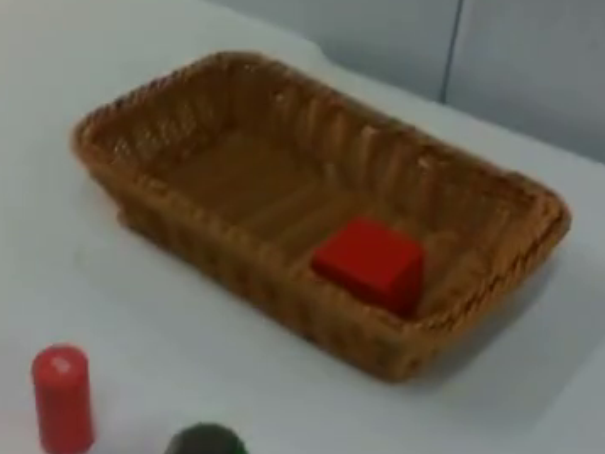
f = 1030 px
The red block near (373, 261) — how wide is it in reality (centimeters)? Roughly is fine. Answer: about 6 centimetres
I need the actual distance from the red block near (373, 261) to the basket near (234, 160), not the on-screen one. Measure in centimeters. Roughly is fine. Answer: about 20 centimetres
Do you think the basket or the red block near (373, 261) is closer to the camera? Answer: the red block
